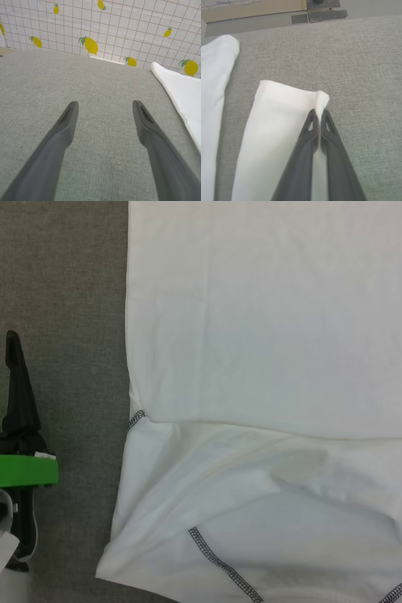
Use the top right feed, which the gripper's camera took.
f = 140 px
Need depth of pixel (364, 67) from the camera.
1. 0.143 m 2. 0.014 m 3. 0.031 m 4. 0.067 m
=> 1.
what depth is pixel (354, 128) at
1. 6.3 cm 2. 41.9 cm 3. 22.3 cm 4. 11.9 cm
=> 4.
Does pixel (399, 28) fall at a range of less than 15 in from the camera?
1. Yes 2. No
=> 1.
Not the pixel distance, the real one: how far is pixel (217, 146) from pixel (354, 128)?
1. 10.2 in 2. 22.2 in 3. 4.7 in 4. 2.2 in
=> 3.
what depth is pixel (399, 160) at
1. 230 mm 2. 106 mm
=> 2.
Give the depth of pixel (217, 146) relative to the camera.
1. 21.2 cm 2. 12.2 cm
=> 2.
